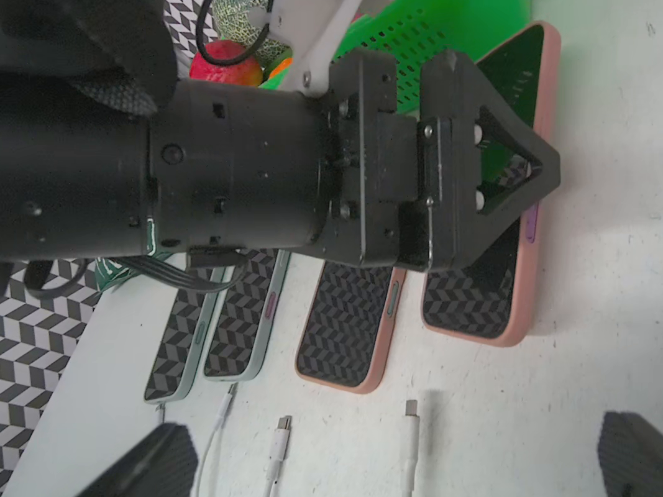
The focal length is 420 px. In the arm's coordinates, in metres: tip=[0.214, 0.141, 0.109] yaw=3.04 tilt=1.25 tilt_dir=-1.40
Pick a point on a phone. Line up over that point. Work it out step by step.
Phone: pixel (471, 307)
Going straight down, the gripper lands at: (542, 484)
Offset right in the picture ~ -0.007 m
Offset up in the picture ~ 0.062 m
Picture right, in the arm's axes = (cos(yaw), sin(yaw)) = (cos(3.04), sin(3.04)) = (-0.995, 0.101)
Picture up, in the arm's axes = (-sin(yaw), cos(yaw)) = (-0.101, -0.995)
Move = offset right * picture right + offset up * picture up = -0.007 * (-0.995, 0.101) + 0.062 * (-0.101, -0.995) = (0.001, -0.062) m
Goal = tip + move = (0.214, 0.141) + (0.001, -0.062) = (0.215, 0.079) m
Distance to move = sqrt(0.001**2 + (-0.062)**2) = 0.062 m
Lined up to begin with (within 0.02 m)? 0.062 >= 0.02, so no
